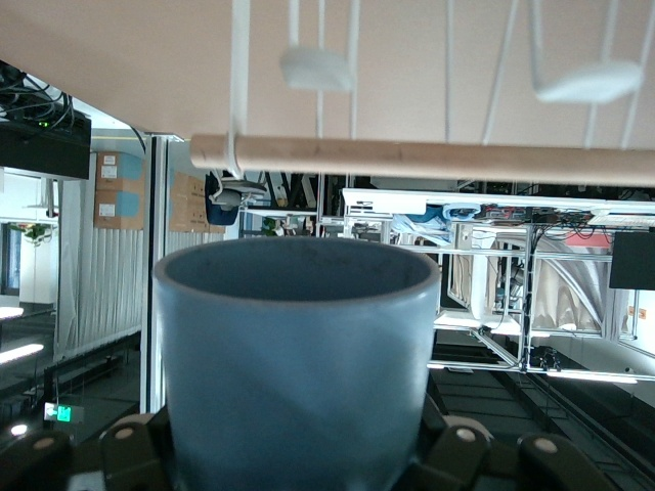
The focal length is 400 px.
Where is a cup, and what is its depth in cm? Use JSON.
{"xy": [299, 337], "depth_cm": 9.4}
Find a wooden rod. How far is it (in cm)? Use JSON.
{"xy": [362, 158], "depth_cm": 15.4}
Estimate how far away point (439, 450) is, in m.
0.100
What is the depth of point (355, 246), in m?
0.157
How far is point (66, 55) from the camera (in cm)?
47.8
